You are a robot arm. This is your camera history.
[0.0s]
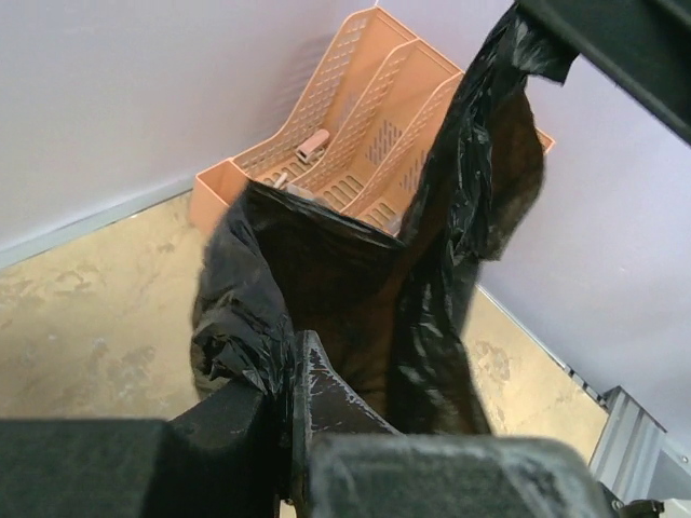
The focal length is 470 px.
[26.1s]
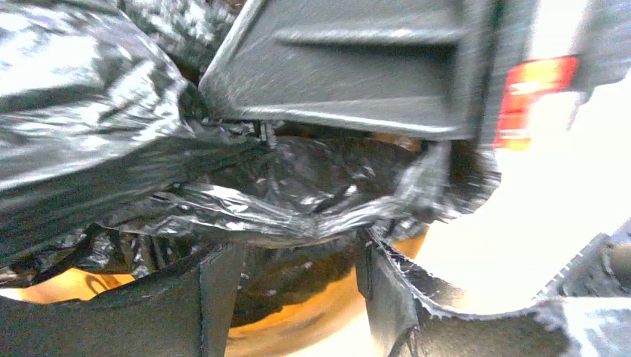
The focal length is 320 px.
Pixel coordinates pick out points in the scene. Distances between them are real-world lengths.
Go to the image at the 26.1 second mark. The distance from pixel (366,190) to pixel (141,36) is 8.4 centimeters.
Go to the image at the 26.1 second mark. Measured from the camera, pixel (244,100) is 9.6 centimeters away.
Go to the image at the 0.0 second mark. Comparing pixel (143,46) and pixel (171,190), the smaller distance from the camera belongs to pixel (143,46).
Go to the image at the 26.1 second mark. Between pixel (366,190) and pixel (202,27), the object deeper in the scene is pixel (366,190).
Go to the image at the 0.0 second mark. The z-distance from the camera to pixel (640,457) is 74.5 centimeters.
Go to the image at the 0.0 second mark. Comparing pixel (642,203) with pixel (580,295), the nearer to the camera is pixel (642,203).
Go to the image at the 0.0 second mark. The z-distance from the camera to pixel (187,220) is 67.0 centimeters.
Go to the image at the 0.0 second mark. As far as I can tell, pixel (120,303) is 55.8 centimeters from the camera.
